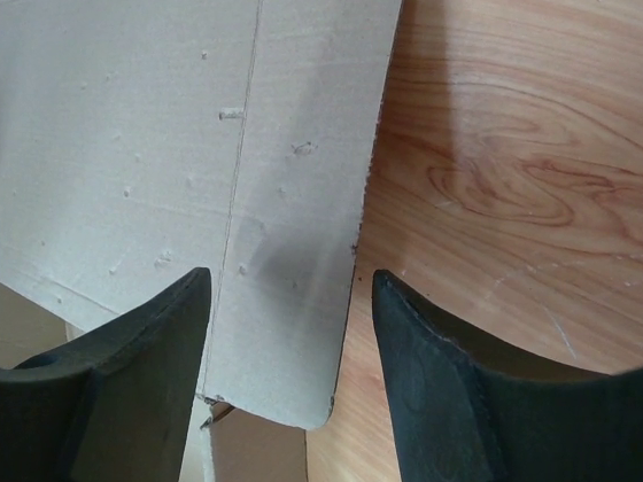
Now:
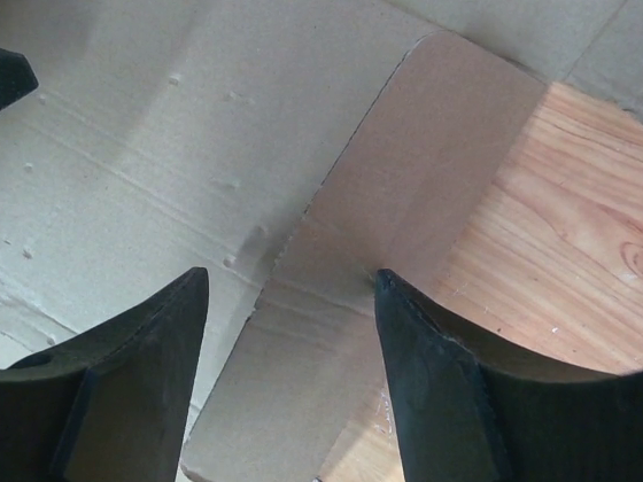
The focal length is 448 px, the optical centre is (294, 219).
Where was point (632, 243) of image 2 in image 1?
[435, 167]
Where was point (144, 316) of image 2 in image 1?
on the gripper
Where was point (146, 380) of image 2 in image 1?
on the gripper
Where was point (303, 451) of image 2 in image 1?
hidden
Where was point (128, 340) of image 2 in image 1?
on the gripper
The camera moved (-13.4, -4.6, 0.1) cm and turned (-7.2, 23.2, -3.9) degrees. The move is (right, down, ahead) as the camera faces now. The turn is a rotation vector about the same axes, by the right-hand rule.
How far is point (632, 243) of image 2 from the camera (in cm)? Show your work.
Same point in image 1: (435, 167)
Lens distortion: small
Corrected for the turn = (435, 167) rotated by (7.2, -23.2, 3.9) degrees = (255, 115)
Shift in x = 255 - 632 = -377 px
Pixels from centre = 255 - 294 = -39 px
Depth = (focal length · move right - pixels from centre · move ahead) / shift = (448 · (-13.4) - (-39) · 0.1) / (-377) = (-6003.2 - (-3.9)) / (-377) = -5999.3 / (-377) = 15.9 cm
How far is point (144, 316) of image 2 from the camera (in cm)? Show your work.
Same point in image 1: it moves with the camera, so can't triangulate
Estimated depth ≈ 10.2 cm
